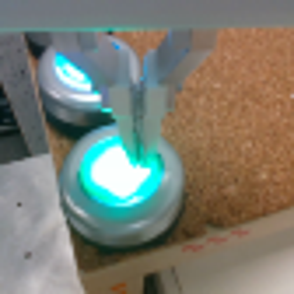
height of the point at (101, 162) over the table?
Relative to the table, the height of the point at (101, 162) is 38 millimeters.

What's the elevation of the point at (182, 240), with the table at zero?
Relative to the table, the height of the point at (182, 240) is 0 millimeters.

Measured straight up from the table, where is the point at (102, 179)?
Relative to the table, the height of the point at (102, 179) is 37 millimeters.

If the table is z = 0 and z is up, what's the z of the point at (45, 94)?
The point at (45, 94) is 29 millimeters above the table.

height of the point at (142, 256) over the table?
The point at (142, 256) is 0 millimeters above the table.

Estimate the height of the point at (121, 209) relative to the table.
Relative to the table, the height of the point at (121, 209) is 33 millimeters.

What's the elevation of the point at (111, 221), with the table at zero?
Relative to the table, the height of the point at (111, 221) is 30 millimeters.

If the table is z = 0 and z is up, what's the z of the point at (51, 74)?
Measured up from the table, the point at (51, 74) is at 39 millimeters.

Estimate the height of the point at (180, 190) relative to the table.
The point at (180, 190) is 29 millimeters above the table.

